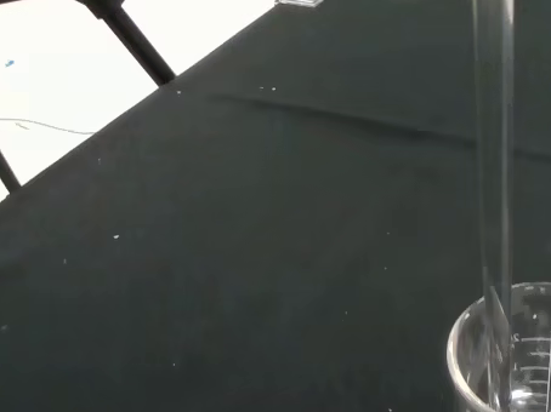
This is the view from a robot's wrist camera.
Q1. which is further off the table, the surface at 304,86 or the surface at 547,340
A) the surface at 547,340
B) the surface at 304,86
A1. A

